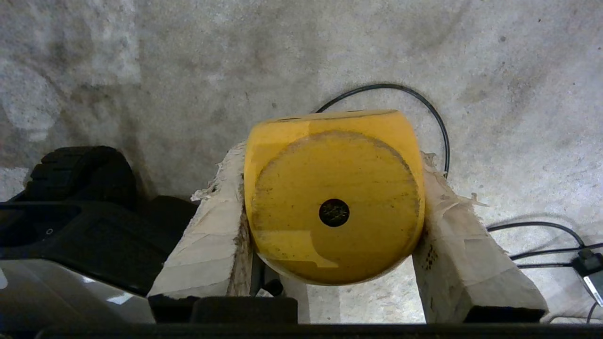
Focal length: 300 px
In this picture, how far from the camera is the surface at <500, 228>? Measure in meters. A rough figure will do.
The depth is 0.50 m.
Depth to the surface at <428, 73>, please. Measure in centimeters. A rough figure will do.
About 39 cm from the camera.
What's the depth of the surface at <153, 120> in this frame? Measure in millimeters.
Around 437 mm.
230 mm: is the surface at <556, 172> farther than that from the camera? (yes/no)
Yes
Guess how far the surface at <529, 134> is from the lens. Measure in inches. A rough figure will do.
It's 17 in away.
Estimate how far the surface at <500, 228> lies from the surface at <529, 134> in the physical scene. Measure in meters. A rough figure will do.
Around 0.17 m, point to point.
